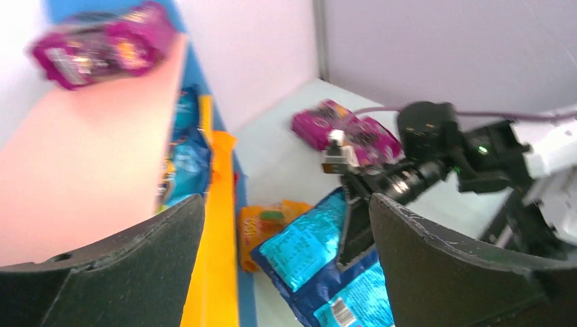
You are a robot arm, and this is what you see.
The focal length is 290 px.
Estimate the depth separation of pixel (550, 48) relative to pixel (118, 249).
49.6 centimeters.
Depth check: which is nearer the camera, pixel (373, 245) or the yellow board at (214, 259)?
Pixel (373, 245).
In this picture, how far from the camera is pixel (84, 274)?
6.2 centimeters.
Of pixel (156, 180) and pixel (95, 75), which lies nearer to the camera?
Pixel (156, 180).
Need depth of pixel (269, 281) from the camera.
60.2 centimeters.
